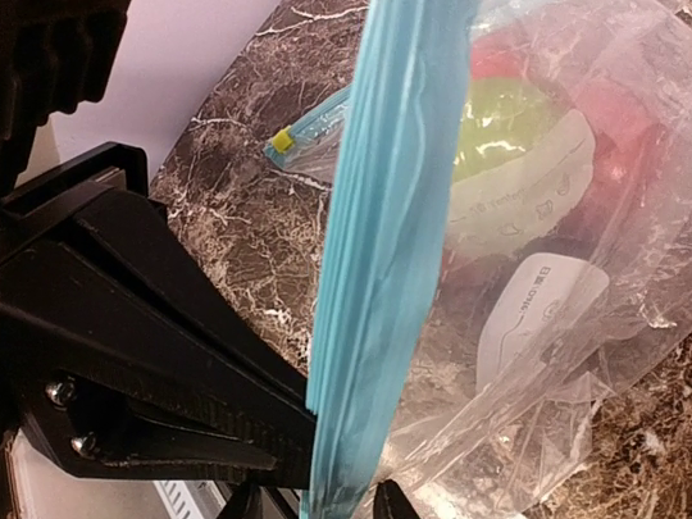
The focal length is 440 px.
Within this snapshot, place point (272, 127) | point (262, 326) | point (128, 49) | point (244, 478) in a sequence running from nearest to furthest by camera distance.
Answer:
point (244, 478) → point (262, 326) → point (272, 127) → point (128, 49)

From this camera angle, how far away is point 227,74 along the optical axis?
0.588 m

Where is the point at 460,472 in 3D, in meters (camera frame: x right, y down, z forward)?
(0.065, 0.117, 0.219)

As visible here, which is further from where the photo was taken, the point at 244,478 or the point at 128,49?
the point at 128,49

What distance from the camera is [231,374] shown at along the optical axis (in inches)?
3.02

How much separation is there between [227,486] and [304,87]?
396mm

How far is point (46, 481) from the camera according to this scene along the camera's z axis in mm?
492

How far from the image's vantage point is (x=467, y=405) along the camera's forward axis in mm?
228

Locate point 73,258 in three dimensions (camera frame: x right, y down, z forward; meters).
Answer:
(-0.053, -0.001, 0.074)

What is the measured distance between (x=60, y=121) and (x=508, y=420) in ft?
2.086

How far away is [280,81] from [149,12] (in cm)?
25.0

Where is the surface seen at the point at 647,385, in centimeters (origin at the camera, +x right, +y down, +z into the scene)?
(15.3, 6.1, 18.0)

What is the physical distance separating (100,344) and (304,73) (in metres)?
0.455

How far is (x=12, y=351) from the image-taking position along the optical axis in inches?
2.60

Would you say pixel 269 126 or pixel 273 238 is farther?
pixel 269 126

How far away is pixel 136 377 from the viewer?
70mm

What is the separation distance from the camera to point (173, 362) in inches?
2.85

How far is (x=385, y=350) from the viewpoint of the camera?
2.47 inches

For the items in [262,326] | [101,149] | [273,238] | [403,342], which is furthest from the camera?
[273,238]

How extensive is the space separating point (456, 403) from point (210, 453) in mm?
180

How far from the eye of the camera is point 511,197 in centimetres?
14.3

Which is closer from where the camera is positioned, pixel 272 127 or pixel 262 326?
pixel 262 326

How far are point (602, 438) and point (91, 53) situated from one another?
247mm
